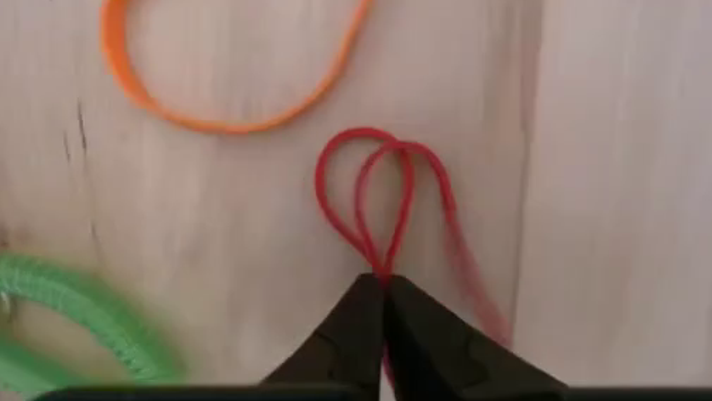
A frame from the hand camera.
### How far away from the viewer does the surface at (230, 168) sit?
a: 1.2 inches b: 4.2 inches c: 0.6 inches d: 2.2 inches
b

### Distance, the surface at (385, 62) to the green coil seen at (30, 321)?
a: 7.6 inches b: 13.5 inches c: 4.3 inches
c

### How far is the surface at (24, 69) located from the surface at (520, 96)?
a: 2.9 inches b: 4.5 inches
b

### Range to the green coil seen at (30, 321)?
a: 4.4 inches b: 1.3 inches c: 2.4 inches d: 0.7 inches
a

